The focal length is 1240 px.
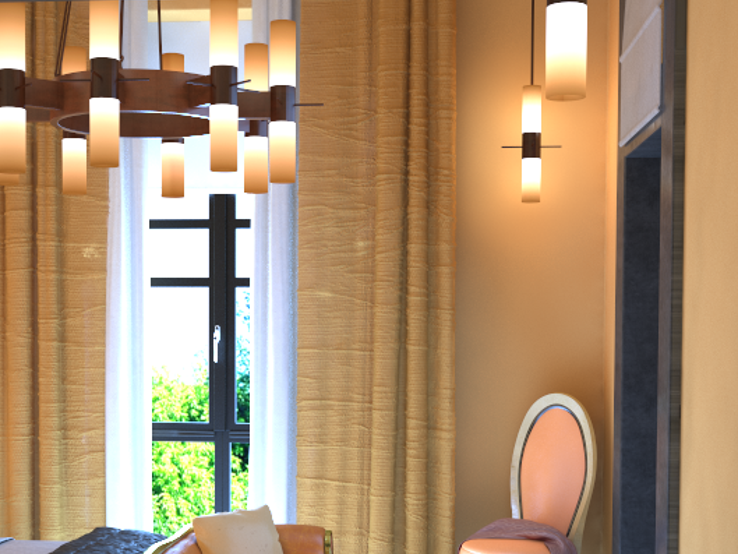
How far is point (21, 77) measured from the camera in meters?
3.88

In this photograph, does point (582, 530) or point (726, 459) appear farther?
point (582, 530)

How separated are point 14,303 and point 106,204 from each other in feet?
2.14

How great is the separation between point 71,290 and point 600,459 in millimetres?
2684

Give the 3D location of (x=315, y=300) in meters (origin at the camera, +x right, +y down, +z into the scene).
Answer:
(-0.25, 0.11, 5.90)

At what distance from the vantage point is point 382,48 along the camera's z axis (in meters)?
5.87

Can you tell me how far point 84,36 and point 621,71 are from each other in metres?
2.55

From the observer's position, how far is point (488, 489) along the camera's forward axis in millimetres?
5982

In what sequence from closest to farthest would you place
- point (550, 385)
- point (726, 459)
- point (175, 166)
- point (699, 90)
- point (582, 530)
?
point (726, 459) < point (699, 90) < point (175, 166) < point (582, 530) < point (550, 385)

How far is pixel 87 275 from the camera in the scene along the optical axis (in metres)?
5.97

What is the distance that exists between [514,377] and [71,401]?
7.07 ft

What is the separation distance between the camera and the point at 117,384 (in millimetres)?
5932

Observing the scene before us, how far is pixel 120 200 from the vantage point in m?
5.97

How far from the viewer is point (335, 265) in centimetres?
591

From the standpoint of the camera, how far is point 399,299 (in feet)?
19.2

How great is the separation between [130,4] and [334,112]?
113 centimetres

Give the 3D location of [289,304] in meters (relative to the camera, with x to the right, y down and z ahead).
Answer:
(-0.38, 0.13, 5.93)

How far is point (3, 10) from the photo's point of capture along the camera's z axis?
386cm

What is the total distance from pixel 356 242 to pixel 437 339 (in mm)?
603

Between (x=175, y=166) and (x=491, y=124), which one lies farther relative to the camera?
(x=491, y=124)

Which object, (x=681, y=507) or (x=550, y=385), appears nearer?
(x=681, y=507)

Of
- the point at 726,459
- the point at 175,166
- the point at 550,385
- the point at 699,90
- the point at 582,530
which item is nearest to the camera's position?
the point at 726,459

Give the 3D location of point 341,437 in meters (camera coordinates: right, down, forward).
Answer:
(-0.13, 0.77, 5.89)
